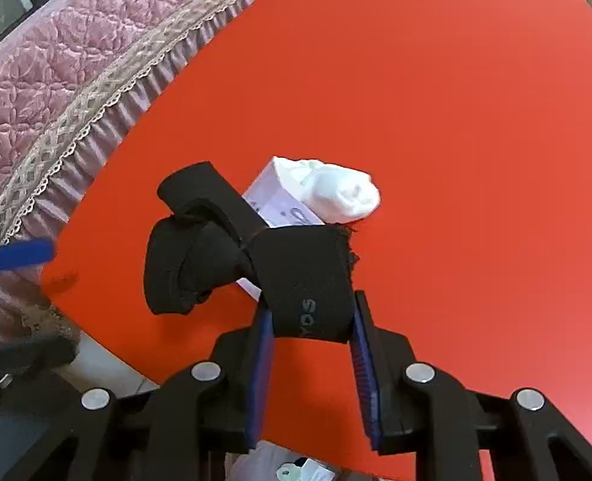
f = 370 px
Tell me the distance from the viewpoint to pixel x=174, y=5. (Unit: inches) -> 16.1
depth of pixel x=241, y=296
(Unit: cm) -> 22.8
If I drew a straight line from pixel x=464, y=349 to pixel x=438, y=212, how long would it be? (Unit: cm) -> 8.9
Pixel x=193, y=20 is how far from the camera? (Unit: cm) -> 44.4
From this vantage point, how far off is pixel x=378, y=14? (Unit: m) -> 0.385
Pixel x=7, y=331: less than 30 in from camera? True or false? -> true
